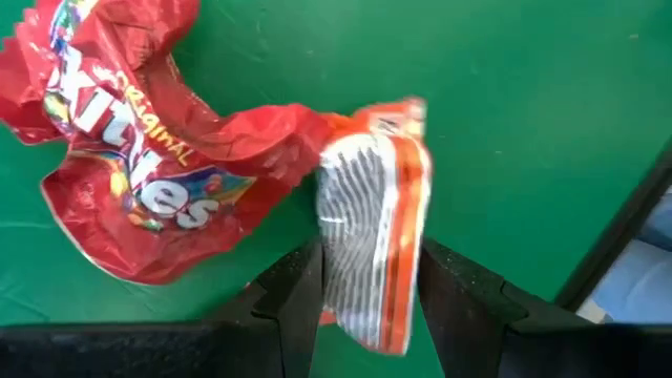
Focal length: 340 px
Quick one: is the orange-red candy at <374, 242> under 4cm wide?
Yes.
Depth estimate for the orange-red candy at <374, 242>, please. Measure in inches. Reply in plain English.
The orange-red candy at <374, 242> appears at a camera distance of 3.6in.
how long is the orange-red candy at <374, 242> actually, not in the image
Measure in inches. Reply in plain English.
Based on the photo, the length of the orange-red candy at <374, 242> is estimated at 2.7in.
